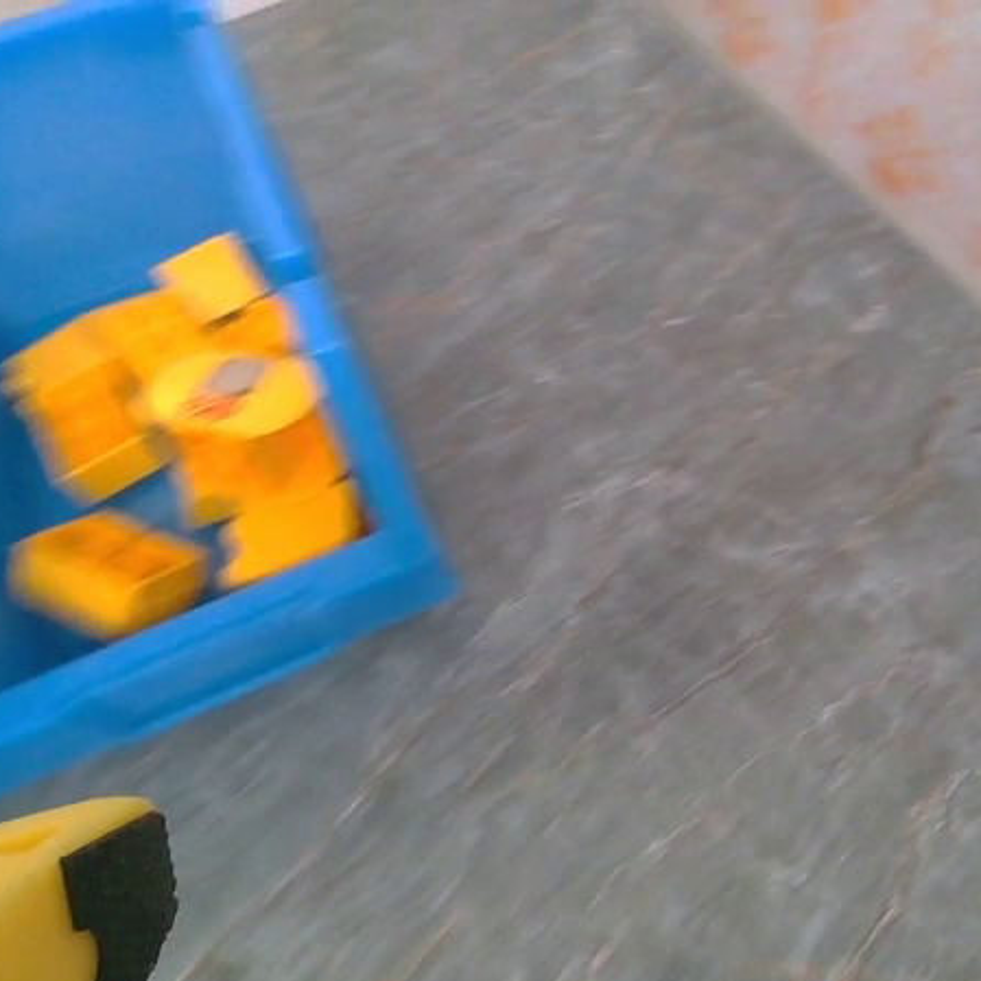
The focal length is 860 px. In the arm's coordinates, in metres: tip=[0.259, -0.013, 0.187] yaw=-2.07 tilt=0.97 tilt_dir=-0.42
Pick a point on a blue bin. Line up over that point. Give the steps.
Blue bin: at (71, 143)
Where the gripper would land: (658, 932)
Gap right in the image ≈ -0.211 m
Gap up in the image ≈ 0.271 m
Image right, in the arm's axes = (cos(yaw), sin(yaw)) = (cos(-2.07), sin(-2.07)) = (-0.479, -0.878)
Image up, in the arm's axes = (-sin(yaw), cos(yaw)) = (0.878, -0.479)
Move = gap right × image right + gap up × image up = -0.211 × (-0.479, -0.878) + 0.271 × (0.878, -0.479) = (0.339, 0.055) m
New position = tip + move = (0.259, -0.013) + (0.339, 0.055) = (0.598, 0.042) m
Distance to move = √(0.339² + 0.055²) = 0.343 m
Lined up before the move (within 0.02 m)? 0.343 ≥ 0.02, so no
